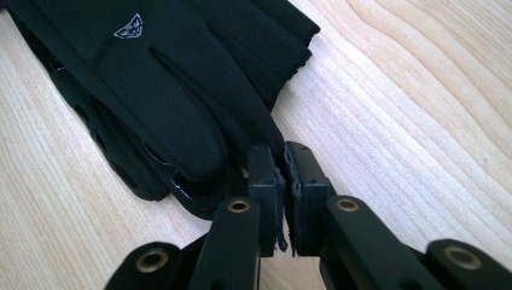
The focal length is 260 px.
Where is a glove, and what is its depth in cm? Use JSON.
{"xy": [164, 111], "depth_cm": 9.6}
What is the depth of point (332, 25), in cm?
14.5
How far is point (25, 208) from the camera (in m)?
0.127
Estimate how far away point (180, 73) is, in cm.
10.5
